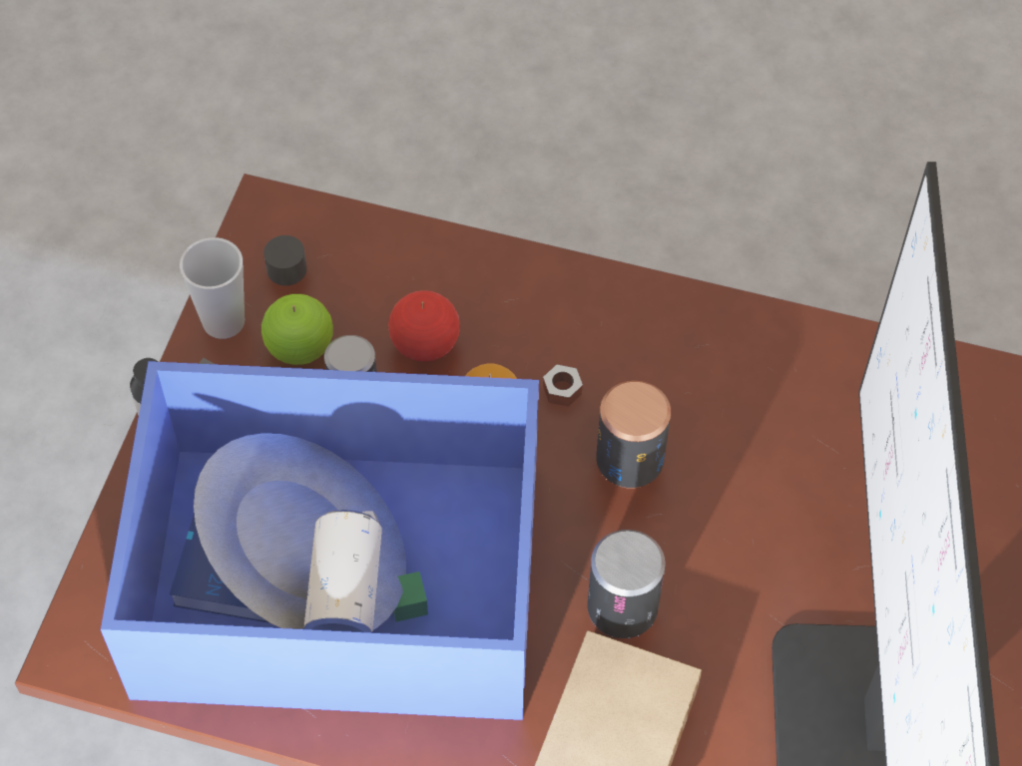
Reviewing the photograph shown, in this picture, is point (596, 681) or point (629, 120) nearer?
point (596, 681)

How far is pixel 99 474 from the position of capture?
286.7cm

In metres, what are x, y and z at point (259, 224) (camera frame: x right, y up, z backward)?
(-0.296, 0.186, -2.311)

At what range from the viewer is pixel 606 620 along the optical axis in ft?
6.582

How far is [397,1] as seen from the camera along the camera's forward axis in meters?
3.354

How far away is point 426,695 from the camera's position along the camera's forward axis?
1.947 metres

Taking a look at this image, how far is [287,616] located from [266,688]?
3.40 inches

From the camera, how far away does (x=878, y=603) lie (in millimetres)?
1867

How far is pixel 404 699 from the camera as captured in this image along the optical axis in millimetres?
1959

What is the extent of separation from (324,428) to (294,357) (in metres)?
0.118

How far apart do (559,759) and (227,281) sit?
63.3 cm

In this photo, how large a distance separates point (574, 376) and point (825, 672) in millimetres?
430

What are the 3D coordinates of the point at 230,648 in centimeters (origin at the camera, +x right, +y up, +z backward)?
(-26.8, -25.4, -187.4)

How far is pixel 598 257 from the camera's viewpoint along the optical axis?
2288mm

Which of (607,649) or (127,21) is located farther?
(127,21)

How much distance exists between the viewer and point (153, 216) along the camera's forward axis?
3.112 metres

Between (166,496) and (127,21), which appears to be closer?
(166,496)
